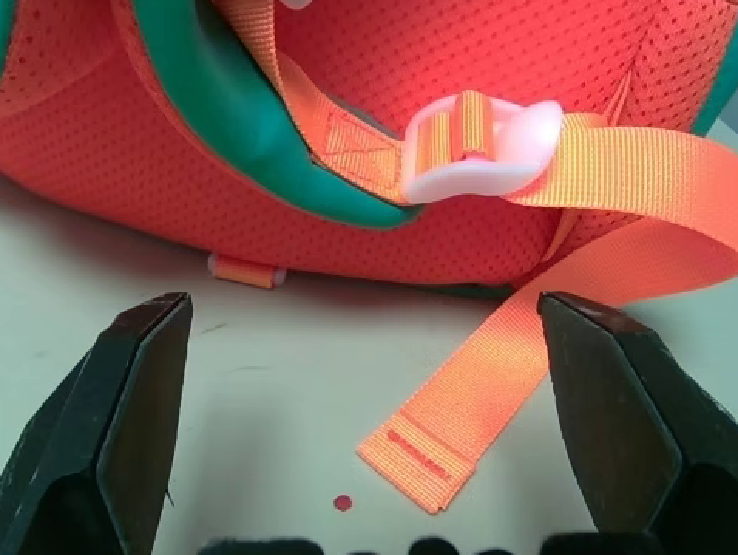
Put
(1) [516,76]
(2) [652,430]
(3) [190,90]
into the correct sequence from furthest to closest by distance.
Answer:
(1) [516,76] > (3) [190,90] > (2) [652,430]

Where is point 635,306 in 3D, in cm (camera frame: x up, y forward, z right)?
(-1.1, 22.8, 9.6)

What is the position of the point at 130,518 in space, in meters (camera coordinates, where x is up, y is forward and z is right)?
(-0.035, 0.084, -0.034)

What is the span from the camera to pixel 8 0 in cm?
10.4

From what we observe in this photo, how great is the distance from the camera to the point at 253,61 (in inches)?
5.16

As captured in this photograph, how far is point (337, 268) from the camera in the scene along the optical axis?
0.196 meters

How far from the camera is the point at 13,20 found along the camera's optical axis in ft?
0.350

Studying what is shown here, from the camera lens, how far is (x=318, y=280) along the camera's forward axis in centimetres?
20.4

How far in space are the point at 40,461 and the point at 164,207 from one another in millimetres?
120

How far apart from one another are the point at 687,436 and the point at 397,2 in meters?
0.122

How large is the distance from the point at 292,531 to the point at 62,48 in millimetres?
112

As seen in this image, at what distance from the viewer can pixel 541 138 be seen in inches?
6.10

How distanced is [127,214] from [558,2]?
138mm

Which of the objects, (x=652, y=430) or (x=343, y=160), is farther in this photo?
(x=343, y=160)

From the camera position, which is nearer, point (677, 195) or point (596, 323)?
point (596, 323)

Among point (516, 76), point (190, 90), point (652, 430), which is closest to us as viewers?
point (652, 430)

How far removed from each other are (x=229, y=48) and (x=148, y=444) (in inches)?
3.19

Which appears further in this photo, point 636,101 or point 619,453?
point 636,101

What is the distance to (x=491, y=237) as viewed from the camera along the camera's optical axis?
189mm

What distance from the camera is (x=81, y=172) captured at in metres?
0.180

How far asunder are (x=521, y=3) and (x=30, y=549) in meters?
0.156

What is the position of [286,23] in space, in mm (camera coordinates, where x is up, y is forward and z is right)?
(67, 159, -22)

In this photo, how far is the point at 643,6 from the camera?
161 millimetres
